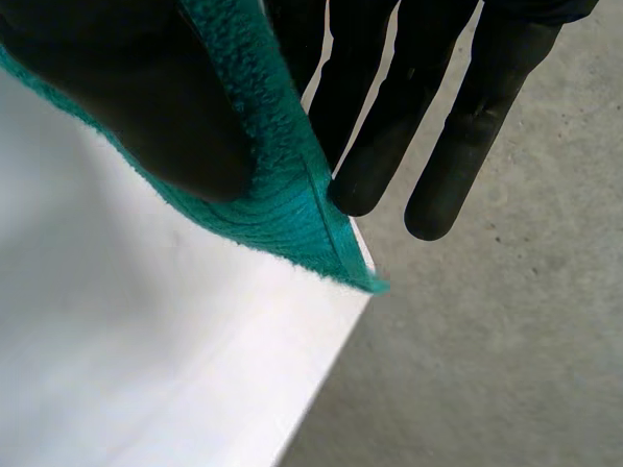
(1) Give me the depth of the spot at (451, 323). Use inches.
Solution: Looks like 28.8 in.
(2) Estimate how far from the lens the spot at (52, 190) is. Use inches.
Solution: Estimated at 11.6 in.
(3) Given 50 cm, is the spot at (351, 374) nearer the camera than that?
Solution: no
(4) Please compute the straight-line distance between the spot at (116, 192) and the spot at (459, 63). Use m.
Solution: Roughly 0.489 m in a straight line.
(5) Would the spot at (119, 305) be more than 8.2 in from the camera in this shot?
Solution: yes
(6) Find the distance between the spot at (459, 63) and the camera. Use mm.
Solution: Maybe 579 mm.
